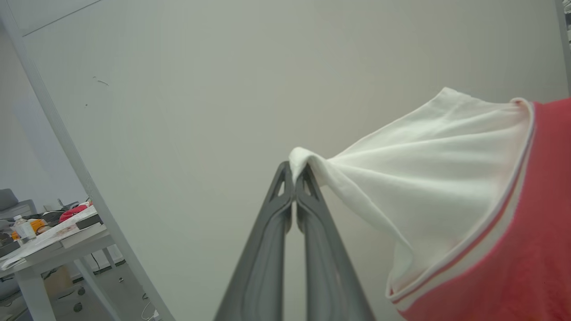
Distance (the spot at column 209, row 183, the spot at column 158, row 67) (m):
0.173
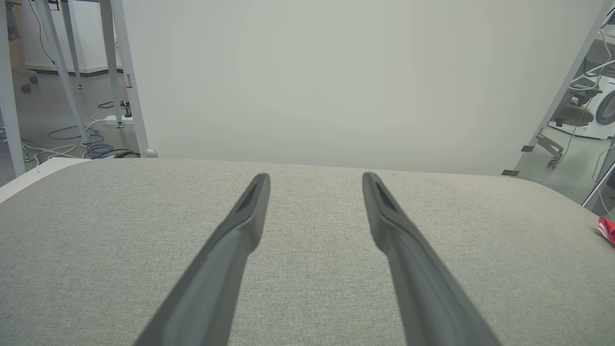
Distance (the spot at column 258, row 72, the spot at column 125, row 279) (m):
0.519
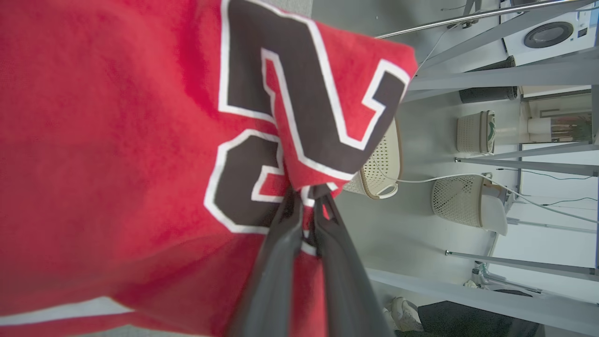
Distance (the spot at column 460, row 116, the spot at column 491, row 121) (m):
0.218
